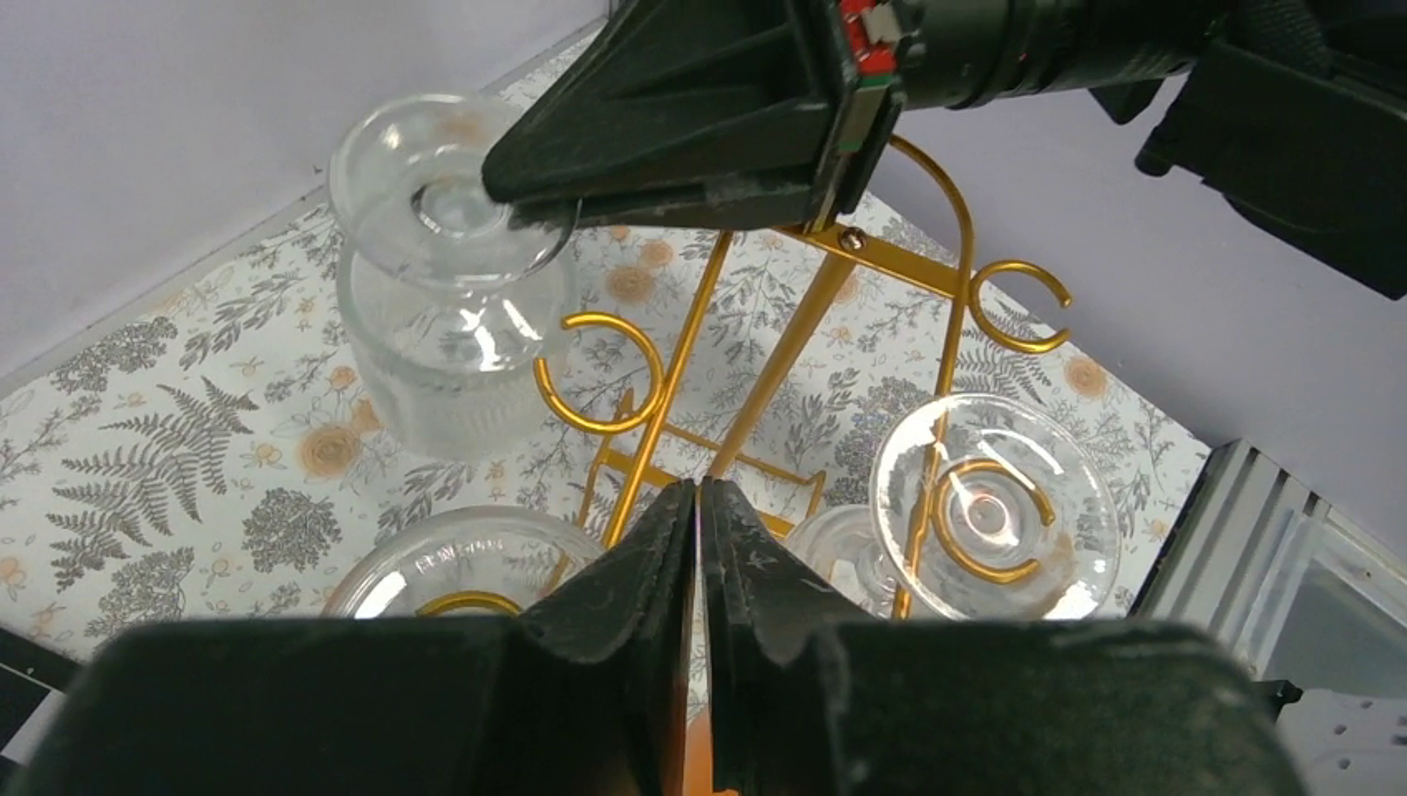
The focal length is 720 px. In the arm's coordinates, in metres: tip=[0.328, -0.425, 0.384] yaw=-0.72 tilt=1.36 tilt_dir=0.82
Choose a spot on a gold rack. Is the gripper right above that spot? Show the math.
Gold rack: at (851, 249)
Where the gripper would land: (609, 688)
Error right in the image: about 0.051 m
Error up in the image: about 0.092 m
Image right, in the arm's axes = (cos(yaw), sin(yaw)) = (cos(-0.72), sin(-0.72)) = (0.752, -0.659)
Image up, in the arm's axes = (-sin(yaw), cos(yaw)) = (0.659, 0.752)
Move = error right * image right + error up * image up = 0.051 * (0.752, -0.659) + 0.092 * (0.659, 0.752) = (0.099, 0.036) m
Target = tip + move = (0.328, -0.425) + (0.099, 0.036) = (0.427, -0.389) m
Distance to move = sqrt(0.099^2 + 0.036^2) = 0.105 m
Lined up (within 0.02 m)? 0.105 >= 0.02, so no
